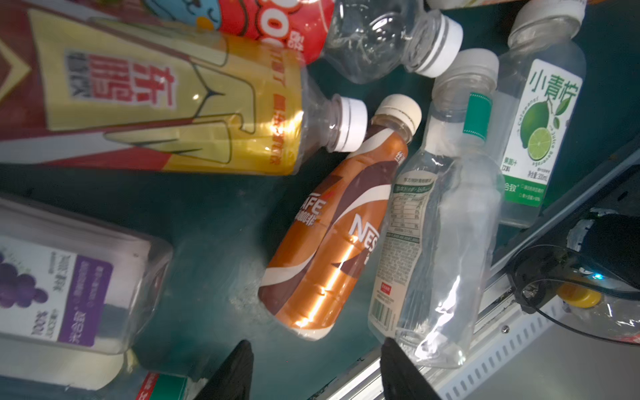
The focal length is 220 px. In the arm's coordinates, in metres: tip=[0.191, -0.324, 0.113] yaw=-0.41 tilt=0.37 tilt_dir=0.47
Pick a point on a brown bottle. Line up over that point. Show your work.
Brown bottle: at (329, 221)
Spot straight below the gripper: (297, 278)
Gap right in the picture ≈ 0.023 m
Gap up in the picture ≈ 0.033 m
Picture right, in the arm's axes = (cos(yaw), sin(yaw)) = (cos(-0.41), sin(-0.41)) = (0.917, -0.399)
Picture up, in the arm's axes = (-sin(yaw), cos(yaw)) = (0.399, 0.917)
Move = gap right × picture right + gap up × picture up = 0.023 × (0.917, -0.399) + 0.033 × (0.399, 0.917) = (0.034, 0.021) m
Goal = tip + move = (0.191, -0.324) + (0.034, 0.021) = (0.225, -0.303) m
Length of the move = √(0.034² + 0.021²) = 0.040 m
Lined up already (within 0.02 m)? 0.040 ≥ 0.02, so no
